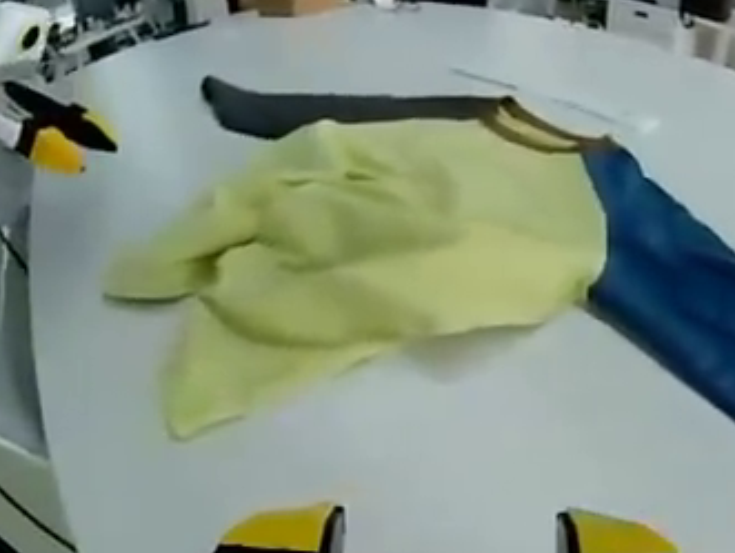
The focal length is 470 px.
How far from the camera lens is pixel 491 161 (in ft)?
1.185

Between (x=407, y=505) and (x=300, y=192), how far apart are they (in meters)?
0.190

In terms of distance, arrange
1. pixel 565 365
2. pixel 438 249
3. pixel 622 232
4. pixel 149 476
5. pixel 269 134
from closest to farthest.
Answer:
pixel 149 476 → pixel 565 365 → pixel 438 249 → pixel 622 232 → pixel 269 134

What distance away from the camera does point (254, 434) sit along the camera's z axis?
193mm

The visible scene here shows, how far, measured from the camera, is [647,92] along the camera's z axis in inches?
20.62

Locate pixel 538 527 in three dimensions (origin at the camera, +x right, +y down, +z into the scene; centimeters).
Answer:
(6.0, 9.2, 14.5)

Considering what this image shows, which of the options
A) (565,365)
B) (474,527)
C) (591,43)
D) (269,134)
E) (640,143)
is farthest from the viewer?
(591,43)

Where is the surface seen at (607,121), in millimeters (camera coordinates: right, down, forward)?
(252, -171, 439)

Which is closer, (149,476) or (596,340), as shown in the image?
(149,476)

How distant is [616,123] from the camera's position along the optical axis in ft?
1.419

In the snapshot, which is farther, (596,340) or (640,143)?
(640,143)

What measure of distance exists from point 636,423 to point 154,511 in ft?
0.687

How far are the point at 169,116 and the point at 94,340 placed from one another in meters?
0.441

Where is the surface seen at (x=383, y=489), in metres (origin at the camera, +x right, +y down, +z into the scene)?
(0.004, 0.081, 0.166)

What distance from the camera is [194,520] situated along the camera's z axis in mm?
161

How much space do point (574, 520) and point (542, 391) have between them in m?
0.116

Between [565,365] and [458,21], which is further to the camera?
[458,21]

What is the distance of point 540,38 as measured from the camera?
0.786 m

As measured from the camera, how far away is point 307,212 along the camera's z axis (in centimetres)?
27.2

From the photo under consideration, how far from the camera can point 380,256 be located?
233 mm

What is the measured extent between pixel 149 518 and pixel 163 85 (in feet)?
2.686

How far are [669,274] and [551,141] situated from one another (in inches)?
7.76

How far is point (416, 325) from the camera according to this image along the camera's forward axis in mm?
218
